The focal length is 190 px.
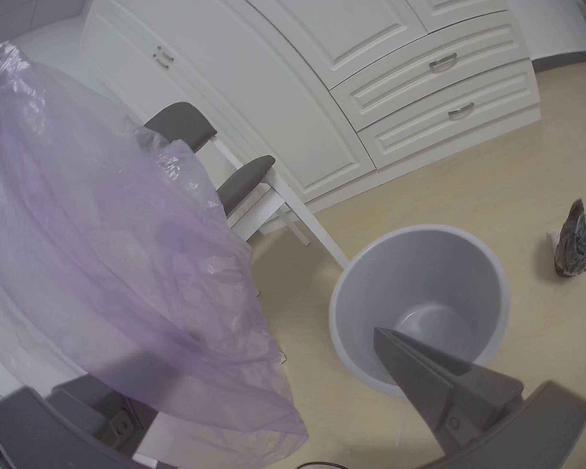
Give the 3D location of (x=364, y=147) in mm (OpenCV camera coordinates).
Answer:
(282, -341, 691)

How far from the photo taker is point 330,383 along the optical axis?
0.386m

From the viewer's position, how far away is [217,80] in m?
0.598

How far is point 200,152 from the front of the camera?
87.4 centimetres

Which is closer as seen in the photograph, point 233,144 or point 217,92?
point 217,92

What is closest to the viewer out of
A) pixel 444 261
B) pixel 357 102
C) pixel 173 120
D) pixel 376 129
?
pixel 444 261

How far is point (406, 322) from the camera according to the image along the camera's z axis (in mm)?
366

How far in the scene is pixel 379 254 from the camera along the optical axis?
0.978 ft

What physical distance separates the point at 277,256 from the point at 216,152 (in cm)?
60.5

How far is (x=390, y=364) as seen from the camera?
72mm

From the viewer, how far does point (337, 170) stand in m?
0.795

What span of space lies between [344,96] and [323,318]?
737 millimetres

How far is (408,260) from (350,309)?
12.9 centimetres

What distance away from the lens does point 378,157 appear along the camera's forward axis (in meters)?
0.706

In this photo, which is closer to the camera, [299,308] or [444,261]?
[444,261]

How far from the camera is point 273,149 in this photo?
0.789 metres

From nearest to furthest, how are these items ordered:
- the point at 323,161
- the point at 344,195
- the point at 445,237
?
1. the point at 445,237
2. the point at 323,161
3. the point at 344,195

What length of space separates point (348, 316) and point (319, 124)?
67.2 cm

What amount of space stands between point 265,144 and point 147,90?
26.74 inches

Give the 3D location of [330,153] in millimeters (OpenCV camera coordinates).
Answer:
(156, -332, 746)

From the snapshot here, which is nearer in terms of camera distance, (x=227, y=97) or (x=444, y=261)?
(x=444, y=261)

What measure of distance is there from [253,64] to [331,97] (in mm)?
308

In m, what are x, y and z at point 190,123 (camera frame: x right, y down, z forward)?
(-0.344, -0.378, 0.538)
